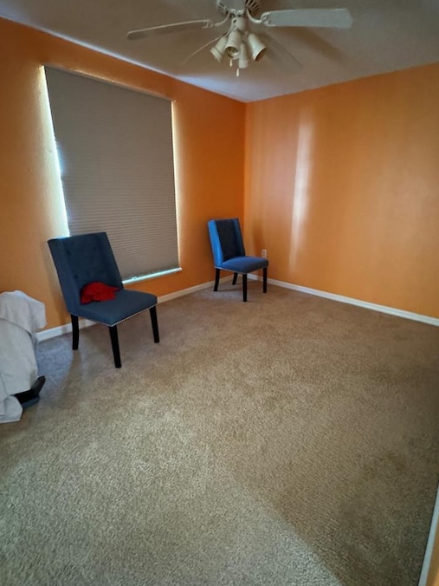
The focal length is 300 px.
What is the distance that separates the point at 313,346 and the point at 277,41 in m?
2.43

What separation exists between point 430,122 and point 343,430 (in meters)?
2.80

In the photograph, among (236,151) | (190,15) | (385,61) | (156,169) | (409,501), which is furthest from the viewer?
(236,151)

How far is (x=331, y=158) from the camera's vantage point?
3.33 metres

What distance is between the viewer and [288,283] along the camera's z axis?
4.13m

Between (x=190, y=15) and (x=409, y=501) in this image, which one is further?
(x=190, y=15)

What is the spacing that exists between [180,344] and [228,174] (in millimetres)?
2451

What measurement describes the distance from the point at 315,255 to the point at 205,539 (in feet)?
10.3

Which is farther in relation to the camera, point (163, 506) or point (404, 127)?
point (404, 127)

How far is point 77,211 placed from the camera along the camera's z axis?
278cm

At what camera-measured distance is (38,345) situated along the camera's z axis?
2.76 m

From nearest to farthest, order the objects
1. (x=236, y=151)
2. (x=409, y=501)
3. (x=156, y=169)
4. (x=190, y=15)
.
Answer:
(x=409, y=501)
(x=190, y=15)
(x=156, y=169)
(x=236, y=151)

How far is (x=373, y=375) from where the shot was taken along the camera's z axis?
223 centimetres

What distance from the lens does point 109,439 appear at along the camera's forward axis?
1.74 m

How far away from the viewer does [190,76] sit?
307 cm

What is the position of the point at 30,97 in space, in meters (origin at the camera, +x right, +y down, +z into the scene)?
(-1.45, -1.51, 2.37)

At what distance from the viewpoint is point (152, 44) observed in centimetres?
236

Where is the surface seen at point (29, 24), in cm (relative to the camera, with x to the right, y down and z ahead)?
(-138, -197, 222)

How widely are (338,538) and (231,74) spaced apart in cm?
362

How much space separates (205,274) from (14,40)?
2792 millimetres

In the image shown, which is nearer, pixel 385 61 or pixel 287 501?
pixel 287 501

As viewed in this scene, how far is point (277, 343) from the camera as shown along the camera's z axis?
2698 mm

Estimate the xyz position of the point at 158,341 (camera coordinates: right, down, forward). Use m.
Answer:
(-0.53, 0.42, 2.74)
